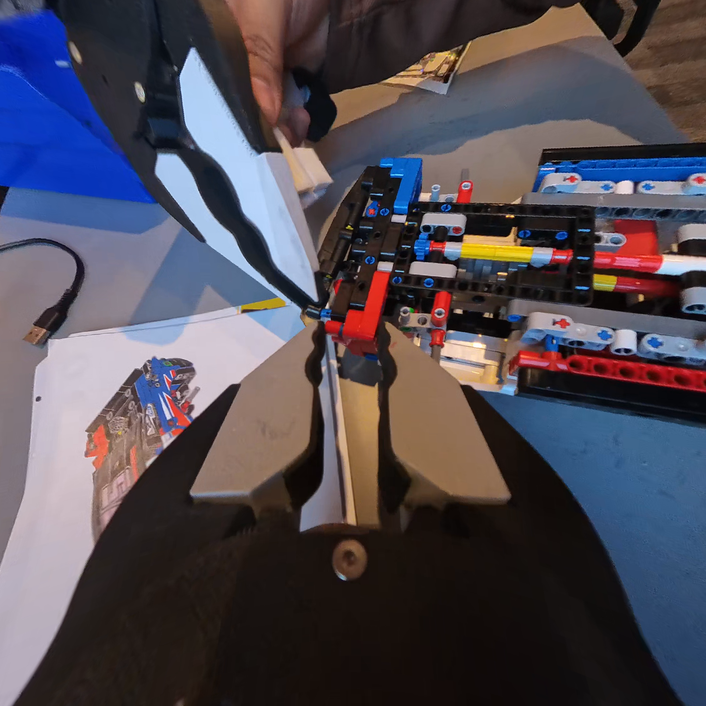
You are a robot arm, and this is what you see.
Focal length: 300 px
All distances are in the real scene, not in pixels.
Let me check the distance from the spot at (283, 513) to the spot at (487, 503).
1.7 in

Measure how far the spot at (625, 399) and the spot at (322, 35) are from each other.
9.3 in

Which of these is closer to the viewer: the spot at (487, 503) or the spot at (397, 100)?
The spot at (487, 503)

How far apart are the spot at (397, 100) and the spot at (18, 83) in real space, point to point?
10.5 in

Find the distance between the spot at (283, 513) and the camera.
2.3 in

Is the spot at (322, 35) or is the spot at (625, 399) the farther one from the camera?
The spot at (322, 35)

